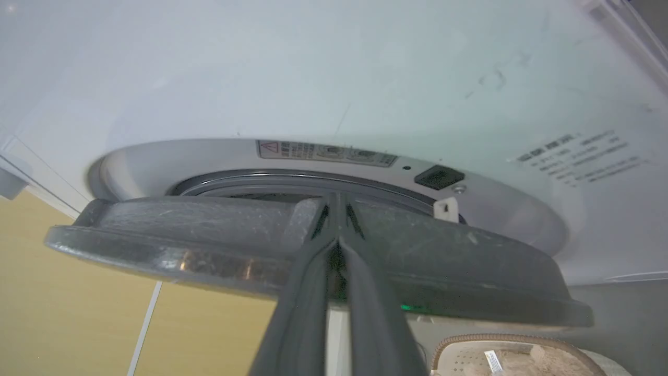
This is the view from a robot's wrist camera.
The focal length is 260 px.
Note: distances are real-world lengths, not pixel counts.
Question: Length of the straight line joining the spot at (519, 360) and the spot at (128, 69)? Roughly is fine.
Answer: about 587 mm

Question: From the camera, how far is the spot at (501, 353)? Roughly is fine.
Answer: about 426 mm

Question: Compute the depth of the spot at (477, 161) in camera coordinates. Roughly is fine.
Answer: about 110 mm

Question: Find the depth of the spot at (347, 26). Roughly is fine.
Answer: about 63 mm

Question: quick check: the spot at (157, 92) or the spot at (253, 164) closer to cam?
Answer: the spot at (157, 92)

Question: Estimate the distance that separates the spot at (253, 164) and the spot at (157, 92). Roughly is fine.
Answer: about 80 mm

